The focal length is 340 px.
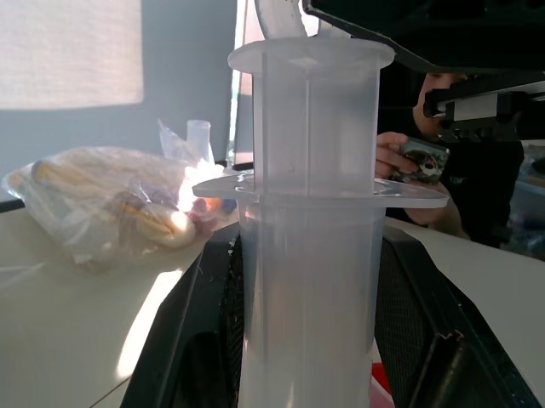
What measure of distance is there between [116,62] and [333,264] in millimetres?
870

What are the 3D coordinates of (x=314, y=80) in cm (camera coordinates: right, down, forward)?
(0.9, -2.8, 7.5)

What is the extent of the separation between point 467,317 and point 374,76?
5.5 cm

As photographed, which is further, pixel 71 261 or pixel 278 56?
pixel 71 261

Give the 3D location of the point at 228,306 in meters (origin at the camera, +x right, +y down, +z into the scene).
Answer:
(-0.009, 0.020, 0.067)

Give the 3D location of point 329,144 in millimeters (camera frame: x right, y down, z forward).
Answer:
(13, -14, 77)

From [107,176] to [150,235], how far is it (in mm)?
128

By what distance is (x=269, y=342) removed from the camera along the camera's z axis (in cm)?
8.7

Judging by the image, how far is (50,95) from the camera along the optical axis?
69.8 cm

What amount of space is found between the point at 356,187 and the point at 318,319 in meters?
0.03

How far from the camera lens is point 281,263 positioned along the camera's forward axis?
0.269 feet

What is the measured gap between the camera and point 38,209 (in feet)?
1.47

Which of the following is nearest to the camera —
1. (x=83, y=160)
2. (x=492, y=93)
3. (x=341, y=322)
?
(x=341, y=322)

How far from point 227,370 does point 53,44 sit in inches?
32.43

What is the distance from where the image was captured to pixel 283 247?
8.1 centimetres

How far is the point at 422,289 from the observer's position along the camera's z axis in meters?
0.07

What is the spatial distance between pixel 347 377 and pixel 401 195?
5.1 cm

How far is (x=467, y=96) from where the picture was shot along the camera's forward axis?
0.12 metres

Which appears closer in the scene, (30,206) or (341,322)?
(341,322)

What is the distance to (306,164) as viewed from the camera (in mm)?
78

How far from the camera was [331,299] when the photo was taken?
0.08 metres

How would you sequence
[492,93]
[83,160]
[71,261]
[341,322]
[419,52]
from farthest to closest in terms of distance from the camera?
[83,160] > [71,261] > [492,93] > [341,322] > [419,52]

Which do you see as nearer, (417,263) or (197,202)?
(417,263)
